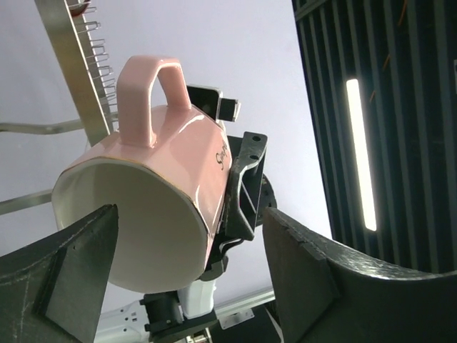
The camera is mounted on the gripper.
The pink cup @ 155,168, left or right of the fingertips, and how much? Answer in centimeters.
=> left: 1.4
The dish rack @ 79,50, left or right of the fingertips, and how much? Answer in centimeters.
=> left: 13.2
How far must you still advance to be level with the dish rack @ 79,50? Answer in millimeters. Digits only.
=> 261
